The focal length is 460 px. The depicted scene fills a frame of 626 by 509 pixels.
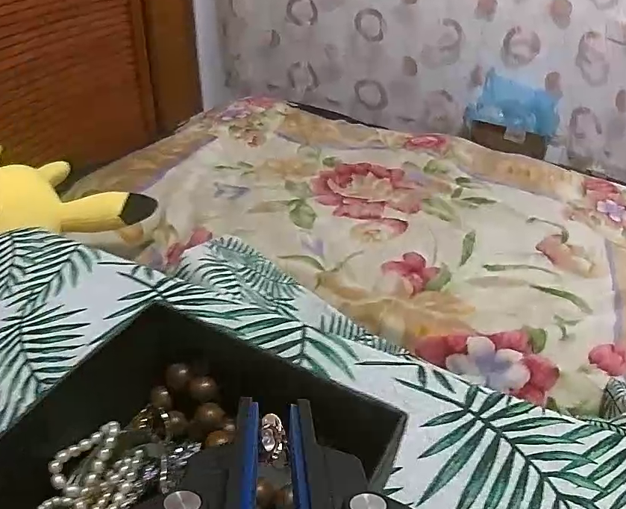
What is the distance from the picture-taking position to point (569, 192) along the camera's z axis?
105.1cm

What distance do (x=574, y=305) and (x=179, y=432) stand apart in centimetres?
72.9

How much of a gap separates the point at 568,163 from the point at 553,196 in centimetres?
84.6

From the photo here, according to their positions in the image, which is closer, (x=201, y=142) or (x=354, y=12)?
(x=201, y=142)

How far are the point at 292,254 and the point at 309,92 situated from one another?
4.806 feet

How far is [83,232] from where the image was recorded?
26.98 inches

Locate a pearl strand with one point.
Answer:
(90,470)

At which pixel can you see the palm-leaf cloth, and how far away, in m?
(538,470), 0.187 m

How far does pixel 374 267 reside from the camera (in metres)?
0.78

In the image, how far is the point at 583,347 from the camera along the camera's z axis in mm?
619

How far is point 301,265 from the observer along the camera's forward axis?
2.527ft

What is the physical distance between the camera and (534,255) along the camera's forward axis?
831 mm

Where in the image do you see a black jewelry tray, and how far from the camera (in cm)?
[336,395], 16.5 cm

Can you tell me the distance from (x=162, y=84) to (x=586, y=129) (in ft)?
5.23

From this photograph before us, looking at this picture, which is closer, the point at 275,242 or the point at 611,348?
the point at 611,348

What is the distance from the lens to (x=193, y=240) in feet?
2.72

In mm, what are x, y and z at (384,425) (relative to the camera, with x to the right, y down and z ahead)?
(27, 61, 157)

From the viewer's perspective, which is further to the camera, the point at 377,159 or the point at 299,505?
the point at 377,159

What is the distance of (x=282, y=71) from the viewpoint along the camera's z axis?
2057mm

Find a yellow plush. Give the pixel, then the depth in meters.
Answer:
[8,198], 0.586 meters

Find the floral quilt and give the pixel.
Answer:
[426, 246]

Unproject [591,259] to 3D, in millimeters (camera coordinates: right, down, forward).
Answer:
(576, -4, 826)
